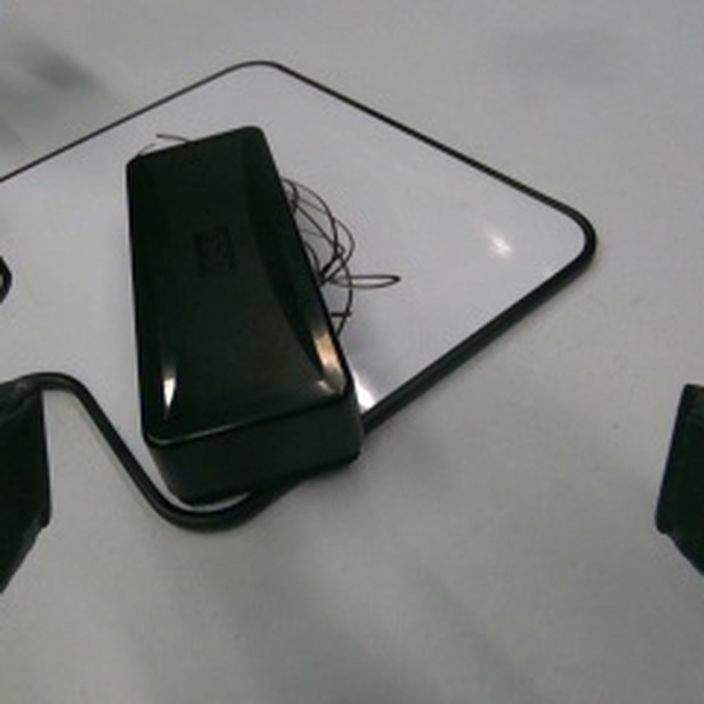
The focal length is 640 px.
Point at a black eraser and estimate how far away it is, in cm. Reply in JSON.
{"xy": [250, 412], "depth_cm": 14.2}
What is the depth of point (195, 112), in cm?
29.7
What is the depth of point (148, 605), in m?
0.150
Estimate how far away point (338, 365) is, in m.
0.147
